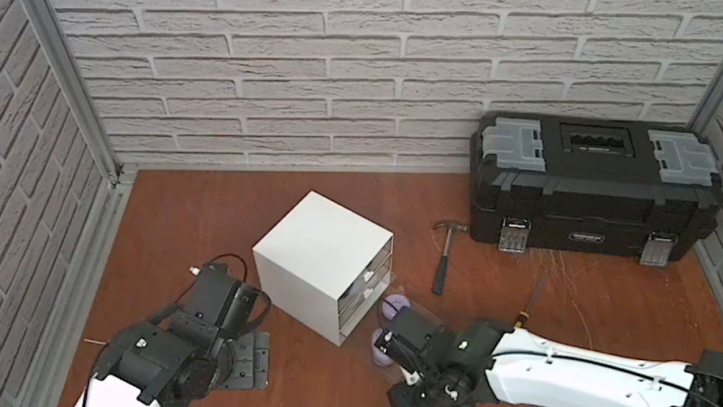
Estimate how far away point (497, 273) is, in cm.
106.4
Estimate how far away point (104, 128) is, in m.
1.178
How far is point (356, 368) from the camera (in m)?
0.947
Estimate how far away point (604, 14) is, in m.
0.998
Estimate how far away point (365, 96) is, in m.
1.123
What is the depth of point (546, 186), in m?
0.977
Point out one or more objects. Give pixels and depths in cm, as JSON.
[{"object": "black plastic toolbox", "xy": [542, 180], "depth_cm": 98.0}, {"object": "yellow black screwdriver", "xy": [542, 270], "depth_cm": 106.8}, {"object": "steel claw hammer", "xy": [450, 227], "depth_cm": 112.0}]
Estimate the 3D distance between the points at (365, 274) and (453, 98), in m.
0.424
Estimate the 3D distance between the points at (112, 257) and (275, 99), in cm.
42.7
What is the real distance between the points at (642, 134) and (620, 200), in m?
0.147
